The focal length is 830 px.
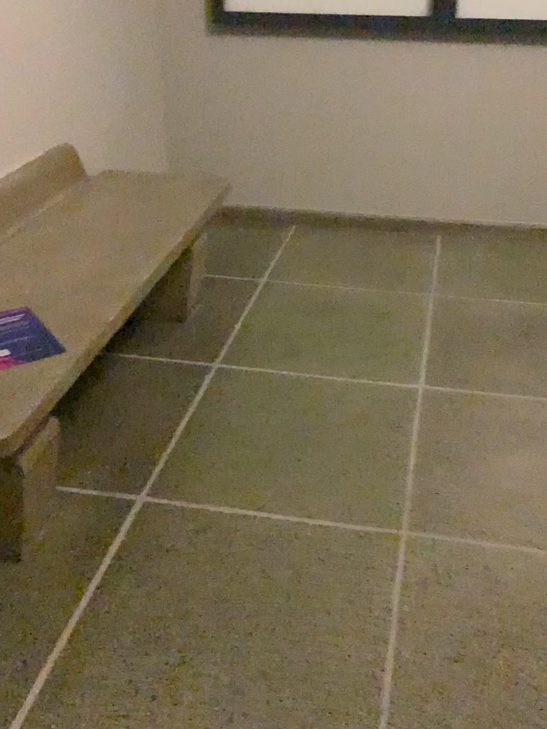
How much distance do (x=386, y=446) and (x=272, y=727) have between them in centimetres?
94

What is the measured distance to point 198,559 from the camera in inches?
77.4

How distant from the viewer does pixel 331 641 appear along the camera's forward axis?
68.9 inches

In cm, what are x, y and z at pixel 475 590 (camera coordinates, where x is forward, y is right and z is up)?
(186, 45, -51)

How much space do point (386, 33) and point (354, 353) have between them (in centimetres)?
148

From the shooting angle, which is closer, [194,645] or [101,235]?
[194,645]

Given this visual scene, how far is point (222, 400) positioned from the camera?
2.56 m

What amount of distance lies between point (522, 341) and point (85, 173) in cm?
167

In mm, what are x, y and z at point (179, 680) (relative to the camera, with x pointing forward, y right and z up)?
(1671, -186, -625)

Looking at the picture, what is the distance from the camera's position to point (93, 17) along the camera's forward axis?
9.83ft

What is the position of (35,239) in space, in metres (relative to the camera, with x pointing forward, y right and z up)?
(2.48, -0.71, 0.37)

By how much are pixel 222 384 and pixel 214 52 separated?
173 centimetres

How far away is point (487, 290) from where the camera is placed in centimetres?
322

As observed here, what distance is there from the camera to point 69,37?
9.28ft

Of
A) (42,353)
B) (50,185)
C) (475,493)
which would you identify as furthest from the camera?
(50,185)

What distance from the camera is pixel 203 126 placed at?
3795mm

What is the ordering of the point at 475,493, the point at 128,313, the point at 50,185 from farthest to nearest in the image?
the point at 50,185 → the point at 128,313 → the point at 475,493

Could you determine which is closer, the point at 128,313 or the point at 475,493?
the point at 475,493

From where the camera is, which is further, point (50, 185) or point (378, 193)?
point (378, 193)

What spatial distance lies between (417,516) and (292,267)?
1590 mm

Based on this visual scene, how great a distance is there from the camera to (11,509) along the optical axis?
1909mm

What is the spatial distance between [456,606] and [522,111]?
2.37m

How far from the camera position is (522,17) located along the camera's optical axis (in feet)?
10.7
